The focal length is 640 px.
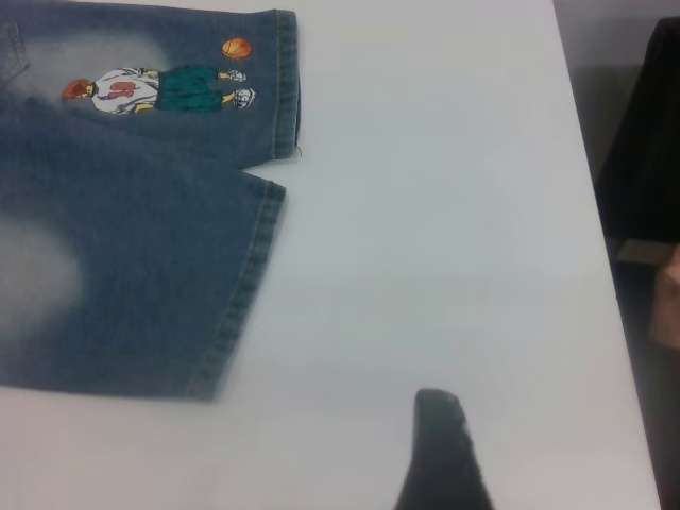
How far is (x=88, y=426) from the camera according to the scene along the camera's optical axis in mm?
416

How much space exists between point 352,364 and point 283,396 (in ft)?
0.169

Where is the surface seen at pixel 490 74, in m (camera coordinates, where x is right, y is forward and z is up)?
(0.143, 0.598, 0.171)

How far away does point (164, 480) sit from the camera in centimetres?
39.8

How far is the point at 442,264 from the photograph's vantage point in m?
0.486

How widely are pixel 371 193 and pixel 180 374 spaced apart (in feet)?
0.677

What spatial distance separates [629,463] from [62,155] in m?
0.469

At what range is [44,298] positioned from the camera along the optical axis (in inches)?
18.30

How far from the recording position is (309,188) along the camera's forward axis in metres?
0.525

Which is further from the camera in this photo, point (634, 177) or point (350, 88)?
point (634, 177)

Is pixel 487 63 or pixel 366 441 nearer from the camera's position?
pixel 366 441

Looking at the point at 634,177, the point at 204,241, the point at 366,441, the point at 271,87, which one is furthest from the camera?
the point at 634,177

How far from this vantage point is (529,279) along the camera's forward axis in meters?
0.479

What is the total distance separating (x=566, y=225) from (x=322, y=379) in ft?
0.750

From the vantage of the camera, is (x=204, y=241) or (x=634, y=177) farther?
(x=634, y=177)

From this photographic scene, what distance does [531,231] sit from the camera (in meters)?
0.503

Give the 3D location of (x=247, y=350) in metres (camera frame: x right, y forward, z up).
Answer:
(-0.060, 0.445, -0.061)

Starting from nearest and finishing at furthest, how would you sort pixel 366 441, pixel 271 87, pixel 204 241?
pixel 366 441, pixel 204 241, pixel 271 87

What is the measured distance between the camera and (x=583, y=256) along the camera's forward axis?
0.491 m

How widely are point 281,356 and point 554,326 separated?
0.633ft

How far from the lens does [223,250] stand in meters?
0.487

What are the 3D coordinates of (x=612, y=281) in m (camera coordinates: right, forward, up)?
(0.205, 0.481, -0.015)

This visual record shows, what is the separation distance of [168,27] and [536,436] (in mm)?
496
